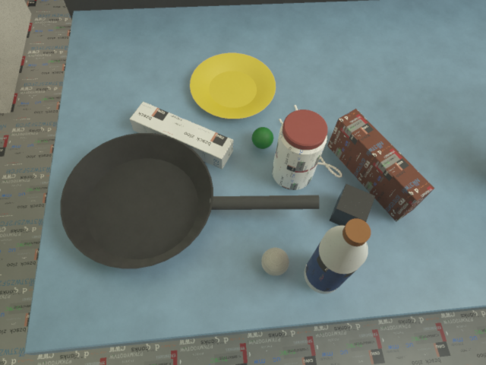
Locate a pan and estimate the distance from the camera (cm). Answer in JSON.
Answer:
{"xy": [147, 201], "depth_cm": 67.6}

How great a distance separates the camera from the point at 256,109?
762 mm

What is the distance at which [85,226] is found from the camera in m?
0.646

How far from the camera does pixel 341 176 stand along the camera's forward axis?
71.4 centimetres

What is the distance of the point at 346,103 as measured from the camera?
2.620ft

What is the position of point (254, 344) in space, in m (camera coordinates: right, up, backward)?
(0.033, -0.489, -1.211)

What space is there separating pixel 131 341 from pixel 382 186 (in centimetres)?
45.9

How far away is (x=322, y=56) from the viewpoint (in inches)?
33.71

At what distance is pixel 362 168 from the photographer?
685mm

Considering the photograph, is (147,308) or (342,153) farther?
(342,153)

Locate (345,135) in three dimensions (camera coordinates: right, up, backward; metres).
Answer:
(0.174, 0.080, -0.681)

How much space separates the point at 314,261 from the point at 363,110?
369mm

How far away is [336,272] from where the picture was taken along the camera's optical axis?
0.517 metres

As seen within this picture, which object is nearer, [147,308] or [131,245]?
[147,308]

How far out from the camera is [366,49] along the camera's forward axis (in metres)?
0.872

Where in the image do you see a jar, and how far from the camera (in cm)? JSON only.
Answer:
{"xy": [299, 148], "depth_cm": 58.7}

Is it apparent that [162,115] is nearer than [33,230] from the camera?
Yes

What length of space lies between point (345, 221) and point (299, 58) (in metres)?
0.385

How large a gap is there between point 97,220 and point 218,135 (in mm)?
248
